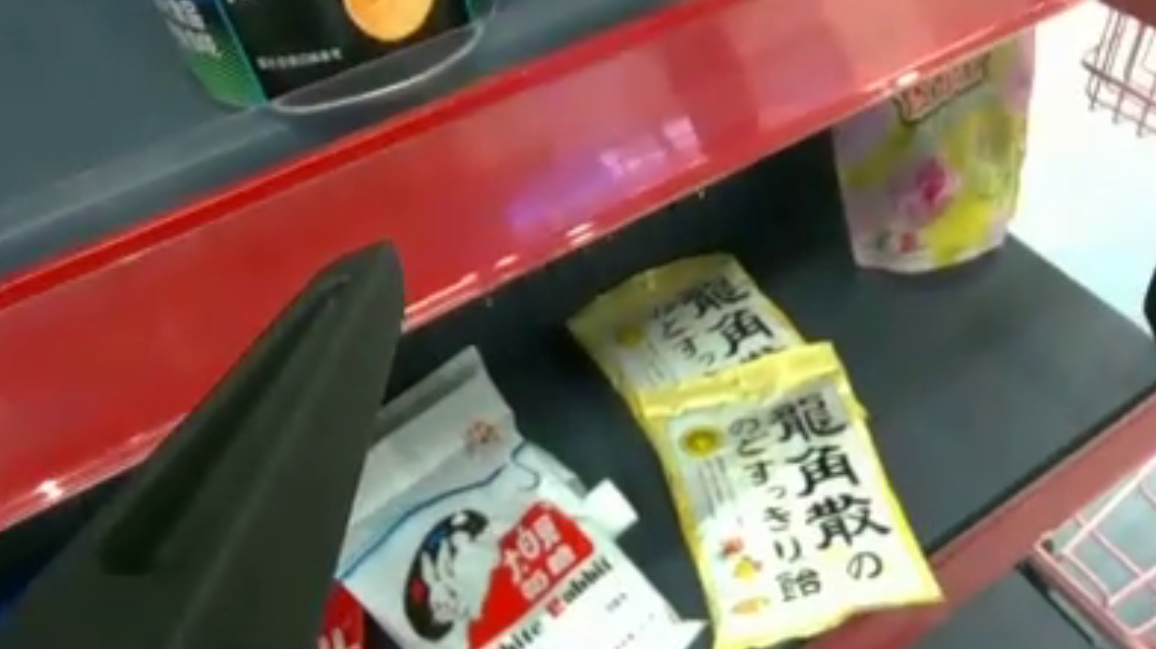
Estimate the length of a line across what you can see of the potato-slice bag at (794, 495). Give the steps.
Actual size ≈ 12.4 cm
Edge pixels: (685, 531), (879, 468)
Apparent size = √((879 − 685)² + (531 − 468)²) = 204 px
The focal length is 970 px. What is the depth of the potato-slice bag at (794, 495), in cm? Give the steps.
Distance = focal length × actual size / apparent size = 970 × 12.4 / 204 = 59.0 cm
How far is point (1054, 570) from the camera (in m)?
0.965
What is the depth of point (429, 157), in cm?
20.0
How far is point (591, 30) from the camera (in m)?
0.213
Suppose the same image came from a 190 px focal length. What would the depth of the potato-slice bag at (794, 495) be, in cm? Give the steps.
Distance = focal length × actual size / apparent size = 190 × 12.4 / 204 = 11.5 cm
